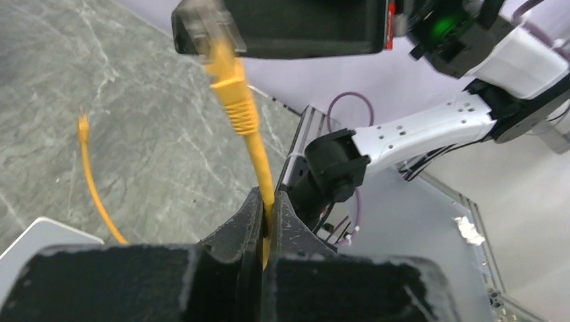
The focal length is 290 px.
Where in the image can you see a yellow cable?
(259, 143)

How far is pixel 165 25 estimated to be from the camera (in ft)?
2.098

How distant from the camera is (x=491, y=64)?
29.6cm

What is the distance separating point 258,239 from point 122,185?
344 mm

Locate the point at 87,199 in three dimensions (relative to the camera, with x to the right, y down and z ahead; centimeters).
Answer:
(-23.0, 4.3, 33.7)

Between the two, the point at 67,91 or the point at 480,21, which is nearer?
the point at 480,21

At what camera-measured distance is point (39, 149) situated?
0.344 metres

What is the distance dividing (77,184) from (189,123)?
0.191 metres

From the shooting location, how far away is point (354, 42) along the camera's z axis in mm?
125

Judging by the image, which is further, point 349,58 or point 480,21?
point 349,58

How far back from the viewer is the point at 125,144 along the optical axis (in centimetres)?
40.3

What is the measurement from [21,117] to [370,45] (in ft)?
1.409

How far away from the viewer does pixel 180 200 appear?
39.3 centimetres

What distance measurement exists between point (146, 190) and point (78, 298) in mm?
383

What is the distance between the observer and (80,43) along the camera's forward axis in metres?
0.474

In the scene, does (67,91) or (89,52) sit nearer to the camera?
(67,91)

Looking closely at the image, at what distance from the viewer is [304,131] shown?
0.629m

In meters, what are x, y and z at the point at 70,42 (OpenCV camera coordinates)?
(-0.346, -0.196, 0.465)
